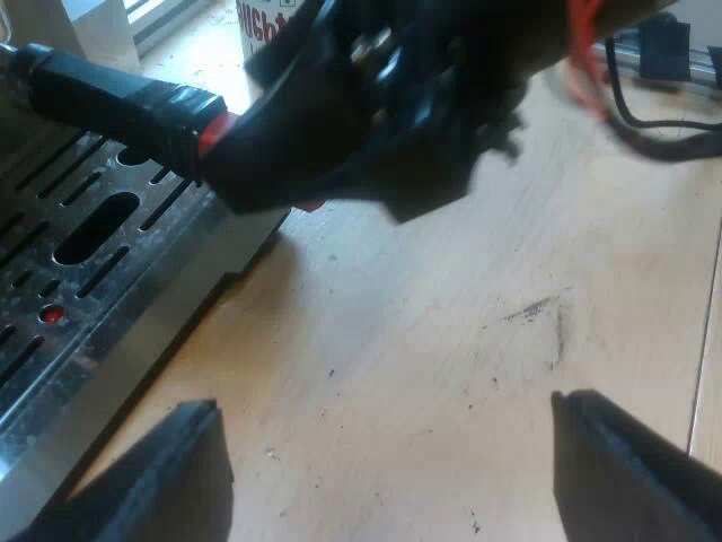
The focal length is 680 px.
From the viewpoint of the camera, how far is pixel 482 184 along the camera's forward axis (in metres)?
0.464

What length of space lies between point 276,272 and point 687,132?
0.325m

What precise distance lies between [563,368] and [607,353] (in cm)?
2.8

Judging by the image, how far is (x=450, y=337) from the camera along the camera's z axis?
37.5cm

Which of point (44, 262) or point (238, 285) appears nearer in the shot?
point (44, 262)

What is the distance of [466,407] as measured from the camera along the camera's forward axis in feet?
1.134

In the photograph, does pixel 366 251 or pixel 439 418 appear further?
pixel 366 251

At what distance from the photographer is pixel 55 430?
0.280 m

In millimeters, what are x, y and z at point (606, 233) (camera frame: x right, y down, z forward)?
(149, -35, 434)

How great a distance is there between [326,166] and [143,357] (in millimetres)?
155

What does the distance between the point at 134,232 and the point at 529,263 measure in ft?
0.741

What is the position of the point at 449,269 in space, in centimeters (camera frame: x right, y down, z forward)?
(4.8, -1.1, 41.0)

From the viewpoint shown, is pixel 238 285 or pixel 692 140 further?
pixel 692 140

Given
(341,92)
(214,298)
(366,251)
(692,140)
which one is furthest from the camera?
(692,140)

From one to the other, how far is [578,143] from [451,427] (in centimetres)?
25.9

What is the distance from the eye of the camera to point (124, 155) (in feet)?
1.270

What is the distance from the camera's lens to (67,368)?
0.291 meters

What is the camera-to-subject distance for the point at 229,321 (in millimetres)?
378

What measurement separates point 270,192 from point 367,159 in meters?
0.046

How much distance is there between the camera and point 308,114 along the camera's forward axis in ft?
0.690

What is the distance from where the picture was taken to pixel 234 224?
36.8 centimetres

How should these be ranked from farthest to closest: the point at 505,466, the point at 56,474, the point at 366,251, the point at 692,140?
the point at 692,140 > the point at 366,251 > the point at 505,466 > the point at 56,474

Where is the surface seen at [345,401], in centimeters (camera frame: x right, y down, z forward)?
(-1.2, 5.7, 34.6)
